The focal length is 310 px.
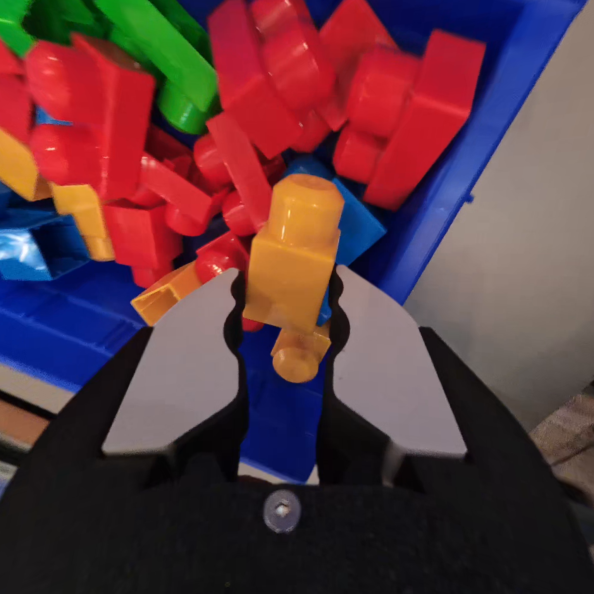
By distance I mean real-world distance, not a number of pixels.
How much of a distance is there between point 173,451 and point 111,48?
16.9cm

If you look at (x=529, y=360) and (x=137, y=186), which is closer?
(x=137, y=186)

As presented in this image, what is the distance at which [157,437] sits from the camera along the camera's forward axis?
63mm

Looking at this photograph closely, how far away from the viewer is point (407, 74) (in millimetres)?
106

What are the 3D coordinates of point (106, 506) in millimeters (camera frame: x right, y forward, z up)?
(-32, 52, -35)

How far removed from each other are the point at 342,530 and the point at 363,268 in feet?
0.506

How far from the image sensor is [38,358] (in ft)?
0.540

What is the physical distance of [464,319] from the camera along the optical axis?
209mm

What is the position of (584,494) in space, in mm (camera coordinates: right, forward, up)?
(1084, 1228, -745)

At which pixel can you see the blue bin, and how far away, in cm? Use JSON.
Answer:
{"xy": [475, 141], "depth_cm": 11.9}

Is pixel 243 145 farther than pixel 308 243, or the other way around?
pixel 243 145

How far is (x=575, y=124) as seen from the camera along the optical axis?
0.495 ft

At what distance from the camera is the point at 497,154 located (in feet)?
0.533

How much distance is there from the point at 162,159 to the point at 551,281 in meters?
0.238

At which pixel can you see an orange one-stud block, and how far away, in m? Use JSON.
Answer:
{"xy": [291, 255], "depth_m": 0.115}

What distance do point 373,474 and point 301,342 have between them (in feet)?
0.409

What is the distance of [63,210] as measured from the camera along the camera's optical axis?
18.7 cm

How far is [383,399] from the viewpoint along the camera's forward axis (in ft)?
0.236

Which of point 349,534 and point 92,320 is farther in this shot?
point 92,320
